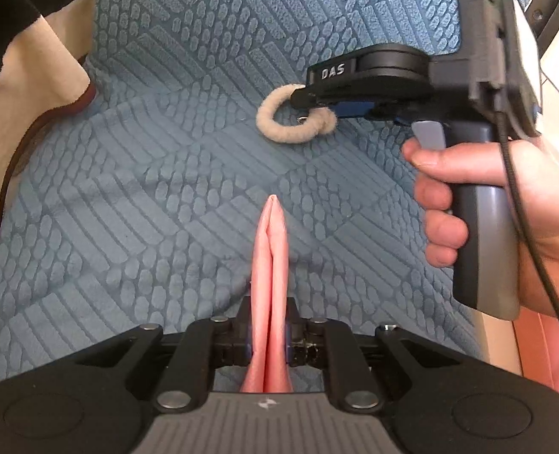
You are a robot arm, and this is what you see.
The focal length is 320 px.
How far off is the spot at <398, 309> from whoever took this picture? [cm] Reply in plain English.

The distance between the lens and the spot at <398, 309> is 21.6 cm.

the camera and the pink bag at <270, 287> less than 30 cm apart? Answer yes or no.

Yes.

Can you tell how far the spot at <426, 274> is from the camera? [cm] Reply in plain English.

The range from the camera to the spot at <426, 274> is 24.6 cm.

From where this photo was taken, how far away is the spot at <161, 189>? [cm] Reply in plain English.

In camera coordinates, the spot at <161, 189> has a depth of 19.2 cm.

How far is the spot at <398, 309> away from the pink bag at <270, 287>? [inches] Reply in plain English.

distance from the spot at <398, 309> to the pink bag at <270, 287> is roughly 5.4 in

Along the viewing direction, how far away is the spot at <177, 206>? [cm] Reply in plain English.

Looking through the camera, the spot at <177, 206> is about 19.1 cm away.

